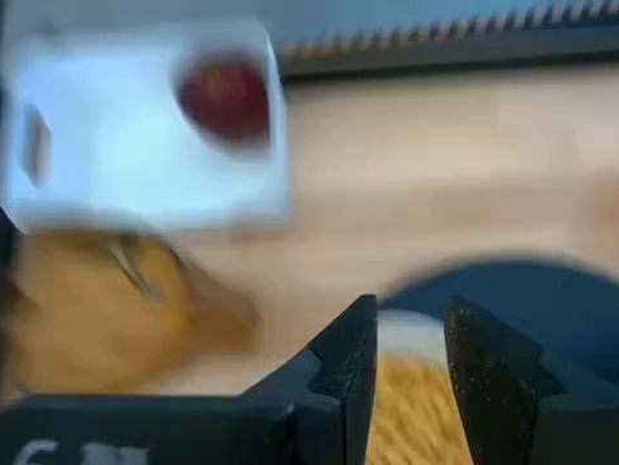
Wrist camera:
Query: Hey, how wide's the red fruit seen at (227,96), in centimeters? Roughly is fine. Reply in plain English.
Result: The true width of the red fruit seen at (227,96) is 6 centimeters.
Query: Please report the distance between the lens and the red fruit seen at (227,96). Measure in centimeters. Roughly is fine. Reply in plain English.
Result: Relative to the camera, the red fruit seen at (227,96) sits at a depth of 31 centimeters.
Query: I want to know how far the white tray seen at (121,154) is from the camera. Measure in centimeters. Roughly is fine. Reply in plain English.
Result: Relative to the camera, the white tray seen at (121,154) sits at a depth of 38 centimeters.
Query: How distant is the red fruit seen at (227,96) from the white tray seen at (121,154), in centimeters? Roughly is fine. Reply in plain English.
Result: As the crow flies, the white tray seen at (121,154) to the red fruit seen at (227,96) is 15 centimeters.
